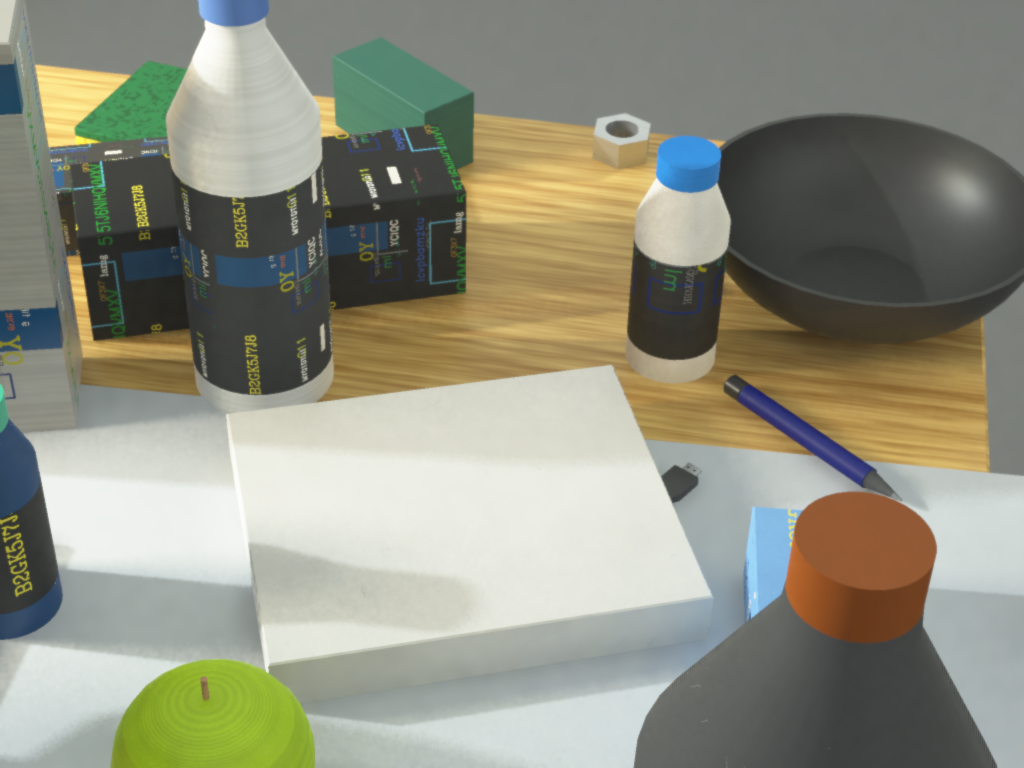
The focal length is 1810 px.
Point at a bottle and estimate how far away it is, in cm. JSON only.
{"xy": [251, 217], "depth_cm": 81.5}
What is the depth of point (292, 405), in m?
0.889
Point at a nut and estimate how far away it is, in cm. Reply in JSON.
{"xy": [621, 141], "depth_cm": 106.6}
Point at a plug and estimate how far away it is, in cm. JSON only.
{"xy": [681, 481], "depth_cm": 85.2}
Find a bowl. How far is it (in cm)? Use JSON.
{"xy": [871, 226], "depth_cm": 101.8}
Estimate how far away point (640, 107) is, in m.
2.787
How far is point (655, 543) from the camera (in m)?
0.788
